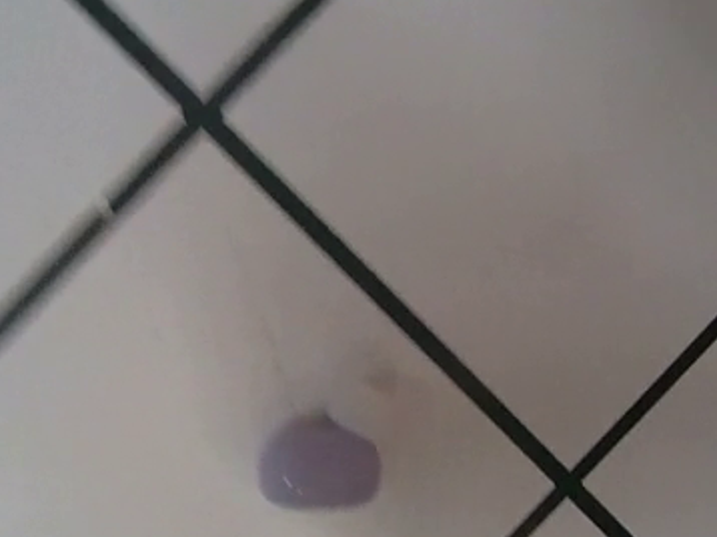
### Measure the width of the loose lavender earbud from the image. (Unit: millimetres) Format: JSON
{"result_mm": 22}

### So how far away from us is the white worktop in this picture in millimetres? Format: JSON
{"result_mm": 123}

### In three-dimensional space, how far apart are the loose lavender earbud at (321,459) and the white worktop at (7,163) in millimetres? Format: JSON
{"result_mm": 73}

